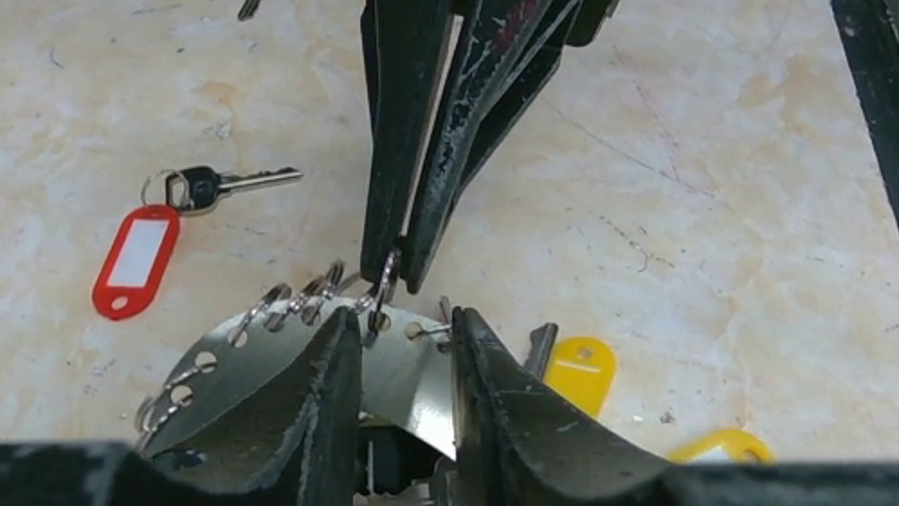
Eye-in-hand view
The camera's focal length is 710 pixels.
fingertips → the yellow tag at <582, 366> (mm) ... 95
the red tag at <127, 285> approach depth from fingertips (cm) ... 6
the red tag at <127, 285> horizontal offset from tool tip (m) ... left by 0.10
